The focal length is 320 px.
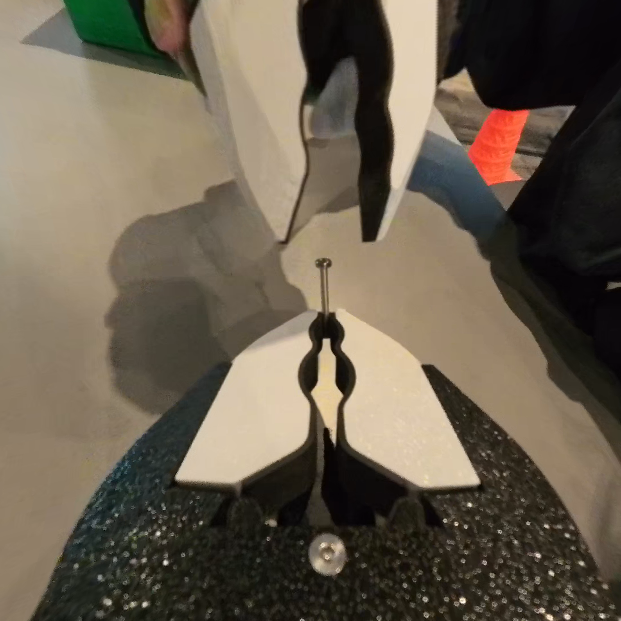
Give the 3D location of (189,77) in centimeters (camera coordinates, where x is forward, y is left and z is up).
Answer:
(11.4, 3.9, 7.6)

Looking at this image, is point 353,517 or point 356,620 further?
point 353,517

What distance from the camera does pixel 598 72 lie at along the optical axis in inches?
9.53

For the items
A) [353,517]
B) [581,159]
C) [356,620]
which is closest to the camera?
[356,620]

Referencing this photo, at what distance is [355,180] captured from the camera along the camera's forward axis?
1.006 feet

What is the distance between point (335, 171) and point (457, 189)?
130mm

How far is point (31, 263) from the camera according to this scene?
0.191 metres

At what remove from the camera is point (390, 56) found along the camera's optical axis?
0.105 m

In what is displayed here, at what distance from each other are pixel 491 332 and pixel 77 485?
248mm

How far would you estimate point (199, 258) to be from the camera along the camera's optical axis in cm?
21.5

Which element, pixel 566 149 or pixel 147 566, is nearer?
pixel 147 566

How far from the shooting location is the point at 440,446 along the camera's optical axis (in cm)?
6.8

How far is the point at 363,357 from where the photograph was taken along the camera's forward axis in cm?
9.7

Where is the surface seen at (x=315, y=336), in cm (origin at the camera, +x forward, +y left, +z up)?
(11.5, -0.2, -1.1)

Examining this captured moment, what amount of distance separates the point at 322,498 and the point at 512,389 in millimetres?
139

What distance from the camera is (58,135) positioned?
0.268 meters

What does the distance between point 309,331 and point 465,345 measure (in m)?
0.142

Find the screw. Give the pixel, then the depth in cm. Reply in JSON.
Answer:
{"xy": [324, 284], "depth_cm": 12.5}
